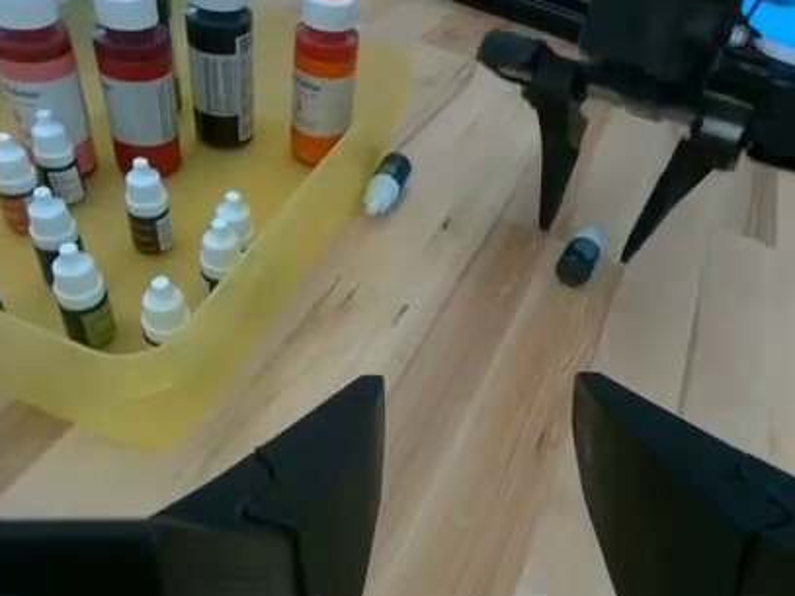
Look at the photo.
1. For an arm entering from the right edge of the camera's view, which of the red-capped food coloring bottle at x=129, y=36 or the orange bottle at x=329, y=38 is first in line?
the orange bottle
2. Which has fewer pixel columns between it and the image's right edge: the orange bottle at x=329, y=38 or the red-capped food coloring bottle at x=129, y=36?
the orange bottle
